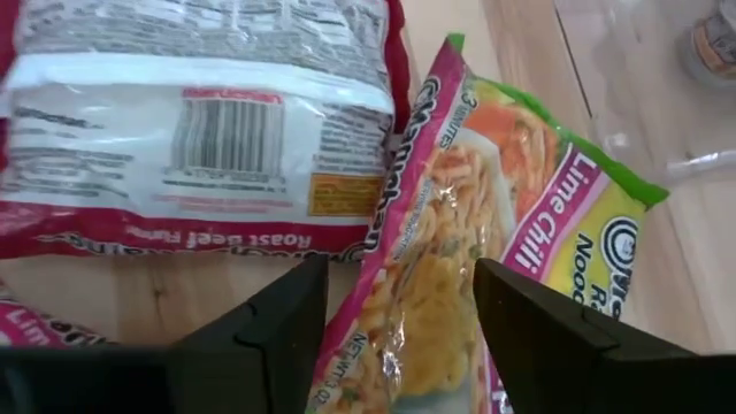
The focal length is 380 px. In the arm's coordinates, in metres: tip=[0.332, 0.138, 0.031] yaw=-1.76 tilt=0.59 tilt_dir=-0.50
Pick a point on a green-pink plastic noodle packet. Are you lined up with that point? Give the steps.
Green-pink plastic noodle packet: at (506, 219)
Where the gripper would land: (404, 272)
Gap right in the image ≈ 0.035 m
Gap up in the image ≈ 0.018 m
Image right, in the arm's axes = (cos(yaw), sin(yaw)) = (cos(-1.76), sin(-1.76)) = (-0.188, -0.982)
Image up, in the arm's axes = (-sin(yaw), cos(yaw)) = (0.982, -0.188)
Move = gap right * image right + gap up * image up = 0.035 * (-0.188, -0.982) + 0.018 * (0.982, -0.188) = (0.011, -0.038) m
New position = tip + move = (0.332, 0.138) + (0.011, -0.038) = (0.343, 0.100) m
Length of the move = sqrt(0.011^2 + (-0.038)^2) = 0.040 m
Lined up (within 0.02 m)? 0.040 >= 0.02, so no
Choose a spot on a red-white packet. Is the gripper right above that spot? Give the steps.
Red-white packet: at (197, 128)
Where the gripper would land: (404, 272)
Gap right in the image ≈ -0.061 m
Gap up in the image ≈ 0.041 m
Image right, in the arm's axes = (cos(yaw), sin(yaw)) = (cos(-1.76), sin(-1.76)) = (-0.188, -0.982)
Image up, in the arm's axes = (-sin(yaw), cos(yaw)) = (0.982, -0.188)
Move = gap right * image right + gap up * image up = -0.061 * (-0.188, -0.982) + 0.041 * (0.982, -0.188) = (0.052, 0.052) m
New position = tip + move = (0.332, 0.138) + (0.052, 0.052) = (0.384, 0.190) m
Length of the move = sqrt(0.052^2 + 0.052^2) = 0.074 m
Lined up (within 0.02 m)? 0.074 >= 0.02, so no
